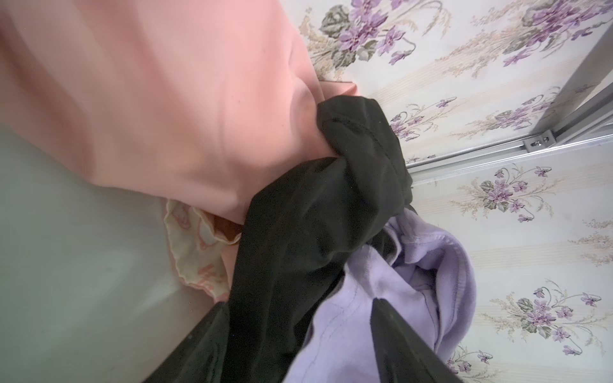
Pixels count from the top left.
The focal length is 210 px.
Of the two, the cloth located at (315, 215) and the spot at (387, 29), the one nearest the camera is the cloth located at (315, 215).
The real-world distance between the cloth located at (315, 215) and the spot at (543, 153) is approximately 0.604 meters.
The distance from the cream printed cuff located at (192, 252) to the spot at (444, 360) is 0.240 meters.
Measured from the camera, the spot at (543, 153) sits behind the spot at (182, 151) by 0.363 meters.
